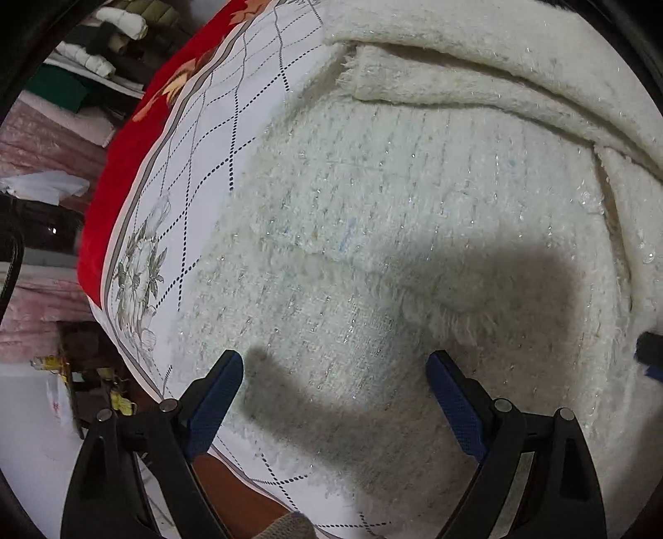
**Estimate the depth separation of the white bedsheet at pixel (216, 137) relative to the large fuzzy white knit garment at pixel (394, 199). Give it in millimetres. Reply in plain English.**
57 millimetres farther.

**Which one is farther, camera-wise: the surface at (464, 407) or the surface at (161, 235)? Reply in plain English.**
That would be the surface at (161, 235).

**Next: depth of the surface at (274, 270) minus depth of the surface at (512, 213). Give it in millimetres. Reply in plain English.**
The surface at (274, 270) sits 42 millimetres further back.

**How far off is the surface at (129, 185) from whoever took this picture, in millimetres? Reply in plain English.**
About 259 millimetres.

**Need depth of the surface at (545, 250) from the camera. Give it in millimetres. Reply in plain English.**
82 millimetres from the camera.

